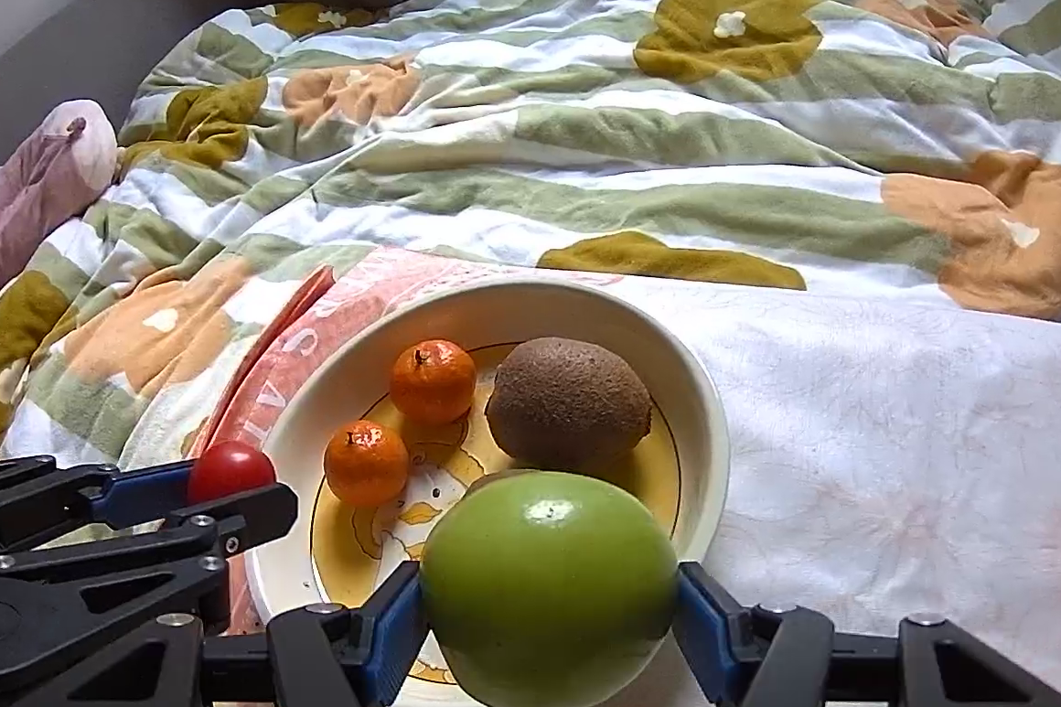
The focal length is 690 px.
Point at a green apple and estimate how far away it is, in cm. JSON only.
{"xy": [547, 576], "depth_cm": 11.6}
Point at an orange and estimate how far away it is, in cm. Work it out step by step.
Position in the image: (364, 460)
Endpoints: (366, 421), (366, 507)
Size in the image = 507 - 421 = 86 px
Real size ≈ 3.6 cm
Distance = focal length * real size / size in the image = 690 * 3.6 / 86 = 28.9 cm
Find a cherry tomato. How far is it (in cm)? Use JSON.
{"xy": [227, 468], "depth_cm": 21.2}
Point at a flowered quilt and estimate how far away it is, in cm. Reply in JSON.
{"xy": [1004, 143], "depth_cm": 56.7}
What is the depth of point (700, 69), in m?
0.755
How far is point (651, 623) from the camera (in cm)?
12.0
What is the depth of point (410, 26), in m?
1.122
